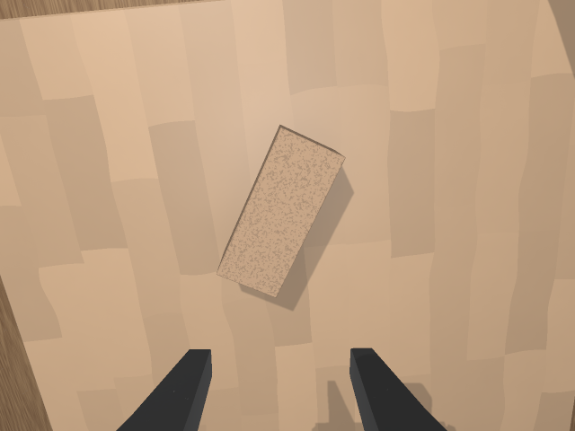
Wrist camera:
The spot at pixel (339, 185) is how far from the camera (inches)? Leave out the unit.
14.2
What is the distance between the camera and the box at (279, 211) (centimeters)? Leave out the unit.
30.7
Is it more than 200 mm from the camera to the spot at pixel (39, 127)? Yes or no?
yes
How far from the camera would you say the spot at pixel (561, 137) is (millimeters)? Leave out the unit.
355
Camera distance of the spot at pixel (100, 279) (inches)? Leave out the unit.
14.9
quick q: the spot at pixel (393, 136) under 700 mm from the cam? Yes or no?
yes
